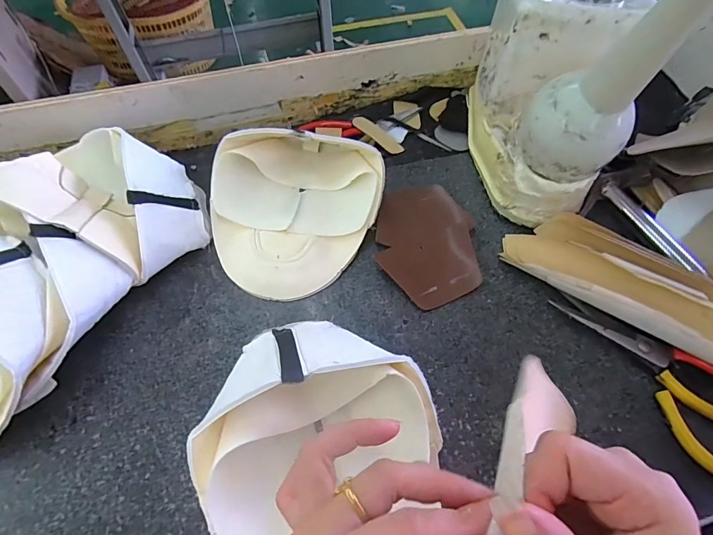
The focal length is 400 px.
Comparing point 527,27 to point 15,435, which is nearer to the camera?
point 15,435

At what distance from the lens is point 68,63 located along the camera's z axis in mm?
1714

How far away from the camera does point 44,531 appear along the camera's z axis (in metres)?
0.296

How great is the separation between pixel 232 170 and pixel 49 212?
0.169 m

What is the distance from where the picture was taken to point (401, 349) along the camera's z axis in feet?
1.199

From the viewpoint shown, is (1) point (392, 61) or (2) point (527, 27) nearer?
(2) point (527, 27)

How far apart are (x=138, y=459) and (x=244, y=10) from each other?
226.0cm

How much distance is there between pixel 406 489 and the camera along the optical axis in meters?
0.171

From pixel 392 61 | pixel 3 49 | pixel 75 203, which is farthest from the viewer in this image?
pixel 3 49

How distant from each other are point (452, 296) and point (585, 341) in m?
0.125

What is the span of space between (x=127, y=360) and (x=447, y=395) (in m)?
0.286

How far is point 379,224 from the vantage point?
0.425m

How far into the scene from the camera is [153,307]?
0.387 meters

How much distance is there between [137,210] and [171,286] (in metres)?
0.079

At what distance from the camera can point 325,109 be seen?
1.782 ft

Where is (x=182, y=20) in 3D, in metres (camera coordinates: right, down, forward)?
(-0.747, -1.062, 1.730)

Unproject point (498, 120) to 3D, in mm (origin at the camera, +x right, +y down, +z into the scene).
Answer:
(157, -162, 445)

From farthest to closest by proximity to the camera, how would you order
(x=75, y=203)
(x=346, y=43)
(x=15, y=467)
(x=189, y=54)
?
(x=346, y=43) → (x=189, y=54) → (x=75, y=203) → (x=15, y=467)

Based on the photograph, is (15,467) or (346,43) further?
(346,43)

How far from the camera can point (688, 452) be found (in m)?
0.320

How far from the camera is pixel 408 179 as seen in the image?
0.473m

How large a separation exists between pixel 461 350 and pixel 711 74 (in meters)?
0.543

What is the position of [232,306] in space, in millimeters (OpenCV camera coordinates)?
(-120, 38, 389)
